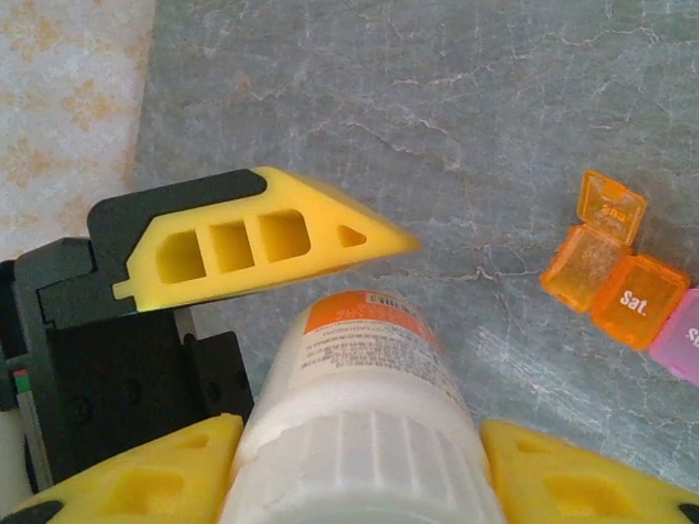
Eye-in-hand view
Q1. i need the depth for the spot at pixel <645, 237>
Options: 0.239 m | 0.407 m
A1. 0.239 m

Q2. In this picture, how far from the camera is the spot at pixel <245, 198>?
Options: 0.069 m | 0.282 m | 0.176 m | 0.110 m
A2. 0.110 m

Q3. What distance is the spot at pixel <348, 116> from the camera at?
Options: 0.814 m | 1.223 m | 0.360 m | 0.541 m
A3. 0.360 m

